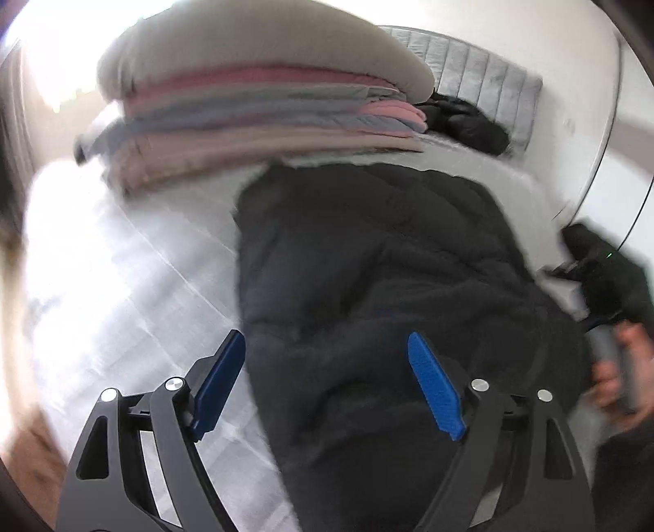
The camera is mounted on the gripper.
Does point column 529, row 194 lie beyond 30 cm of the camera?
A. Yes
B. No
A.
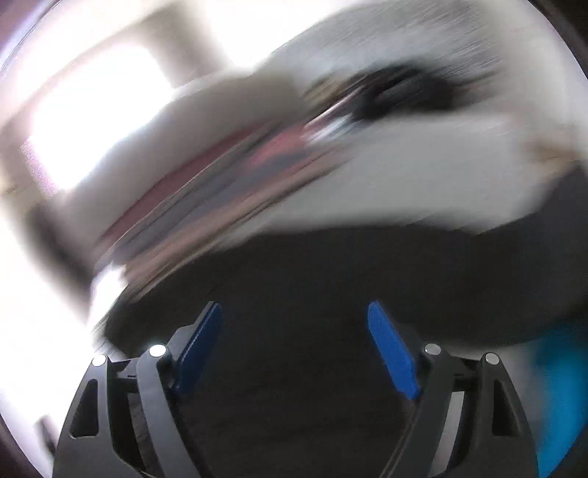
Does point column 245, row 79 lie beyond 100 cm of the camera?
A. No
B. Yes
A.
